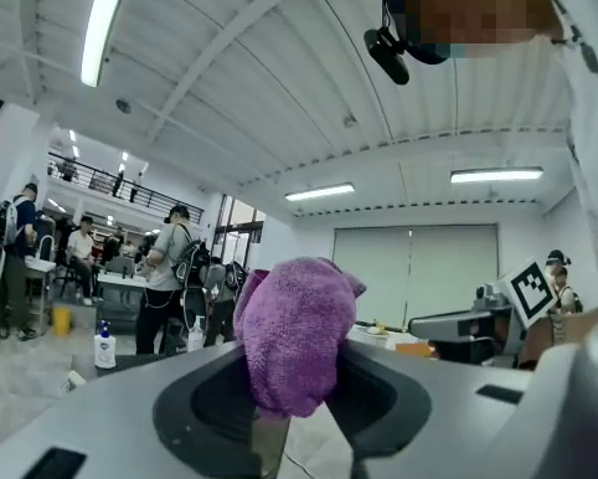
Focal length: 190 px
The estimated depth of point (379, 279) from the camera is 3.8 metres.
Between point (398, 264) and point (349, 81), the more distant from the lens is point (398, 264).
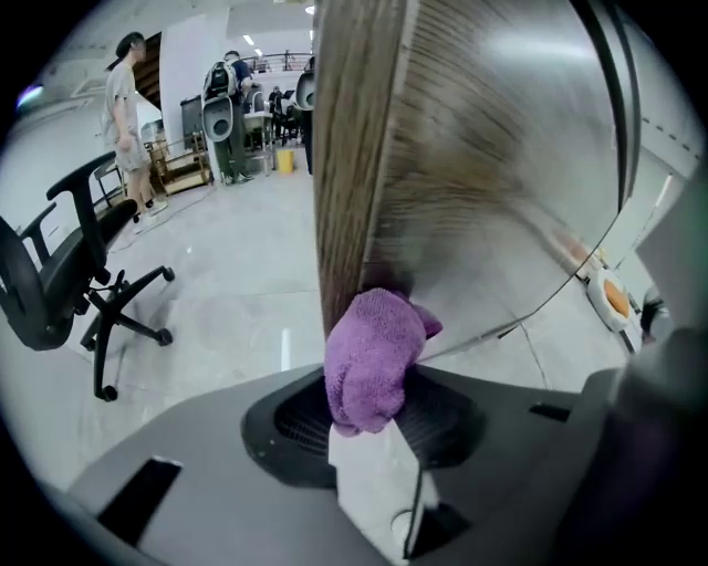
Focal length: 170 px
The estimated depth of point (306, 255) from the camera is 0.8 metres.
Between point (256, 218) and point (279, 203), the more distant from the lens is point (279, 203).
